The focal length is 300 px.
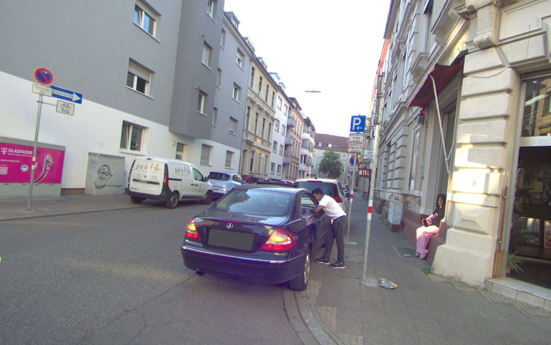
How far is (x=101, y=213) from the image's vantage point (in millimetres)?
9007

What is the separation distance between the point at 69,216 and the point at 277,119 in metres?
31.5

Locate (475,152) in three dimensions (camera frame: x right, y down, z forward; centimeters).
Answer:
(343, -34, 507)

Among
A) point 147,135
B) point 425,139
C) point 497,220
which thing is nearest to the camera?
point 497,220

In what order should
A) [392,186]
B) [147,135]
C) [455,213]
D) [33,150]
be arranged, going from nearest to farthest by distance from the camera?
[455,213] < [33,150] < [392,186] < [147,135]

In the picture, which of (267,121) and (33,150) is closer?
(33,150)

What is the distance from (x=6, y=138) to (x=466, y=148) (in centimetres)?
1173

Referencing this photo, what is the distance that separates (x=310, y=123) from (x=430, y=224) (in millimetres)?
50985

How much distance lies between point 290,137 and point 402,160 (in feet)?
106

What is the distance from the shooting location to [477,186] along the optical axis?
196 inches

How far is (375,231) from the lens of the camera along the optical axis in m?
10.3

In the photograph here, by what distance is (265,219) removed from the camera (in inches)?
151

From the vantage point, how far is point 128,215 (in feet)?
28.8

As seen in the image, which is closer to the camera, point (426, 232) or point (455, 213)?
point (455, 213)

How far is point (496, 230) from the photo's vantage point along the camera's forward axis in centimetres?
481

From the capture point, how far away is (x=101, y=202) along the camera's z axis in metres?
10.5

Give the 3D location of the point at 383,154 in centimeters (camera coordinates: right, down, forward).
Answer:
(745, -120, 2039)

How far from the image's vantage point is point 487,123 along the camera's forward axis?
4.94m

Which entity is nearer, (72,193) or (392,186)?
(72,193)

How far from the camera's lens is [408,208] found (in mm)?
10049

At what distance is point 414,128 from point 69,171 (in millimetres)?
12334

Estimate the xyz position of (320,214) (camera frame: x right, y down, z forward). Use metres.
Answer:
(0.87, 0.77, 5.71)

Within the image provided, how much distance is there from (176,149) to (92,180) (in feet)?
19.6
